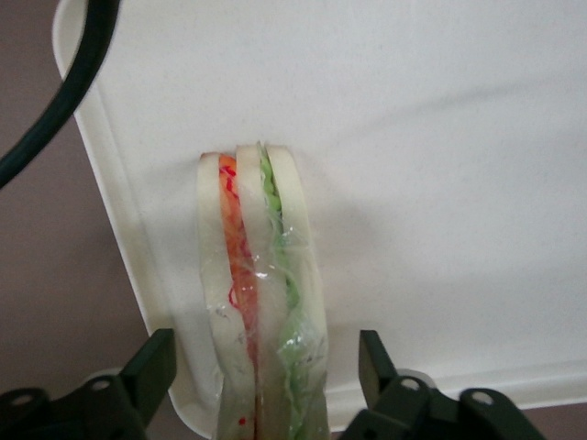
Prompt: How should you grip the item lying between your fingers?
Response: Gently, so it isn't squashed.

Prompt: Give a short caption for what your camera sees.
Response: Wrapped sandwich on a white tray

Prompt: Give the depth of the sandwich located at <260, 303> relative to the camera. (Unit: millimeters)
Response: 151 mm

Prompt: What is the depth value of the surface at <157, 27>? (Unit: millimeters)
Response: 176 mm

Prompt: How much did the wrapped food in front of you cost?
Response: Can't tell from the photo.

